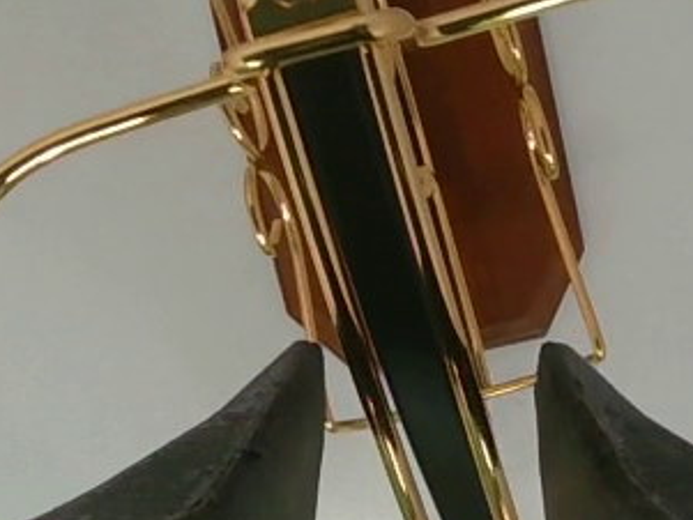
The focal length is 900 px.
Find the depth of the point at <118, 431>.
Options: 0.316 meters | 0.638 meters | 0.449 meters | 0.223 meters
0.449 meters
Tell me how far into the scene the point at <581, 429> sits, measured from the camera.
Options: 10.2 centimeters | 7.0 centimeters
10.2 centimeters
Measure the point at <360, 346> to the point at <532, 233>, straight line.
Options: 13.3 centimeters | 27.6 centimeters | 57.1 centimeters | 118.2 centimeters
27.6 centimeters
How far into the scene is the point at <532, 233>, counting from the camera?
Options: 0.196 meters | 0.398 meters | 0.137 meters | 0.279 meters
0.398 meters
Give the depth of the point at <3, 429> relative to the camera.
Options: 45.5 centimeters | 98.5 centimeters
45.5 centimeters
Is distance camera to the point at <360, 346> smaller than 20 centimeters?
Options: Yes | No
Yes
